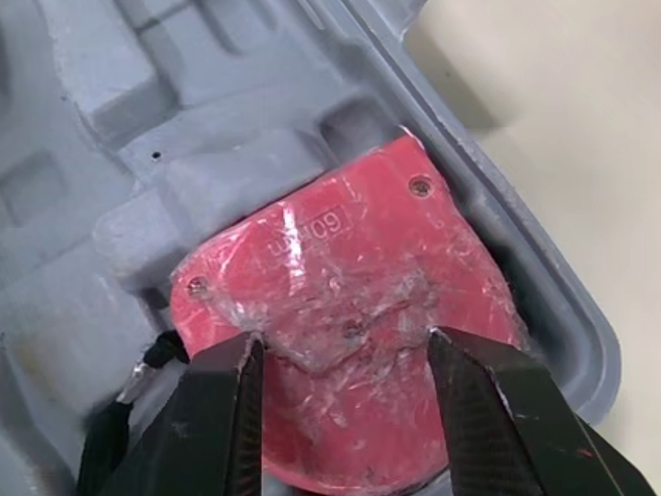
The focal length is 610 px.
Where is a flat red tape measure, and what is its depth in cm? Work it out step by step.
Location: (353, 276)
Edge pixels: (276, 201), (442, 469)
Apparent span = √((442 - 276)² + (469 - 201)²) = 315 px
True span ≈ 5.4 cm
Distance from the camera = focal length · true span / apparent span = 610 · 5.4 / 315 = 10.5 cm
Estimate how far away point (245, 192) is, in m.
0.118
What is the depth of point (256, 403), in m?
0.091
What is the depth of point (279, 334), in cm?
10.3
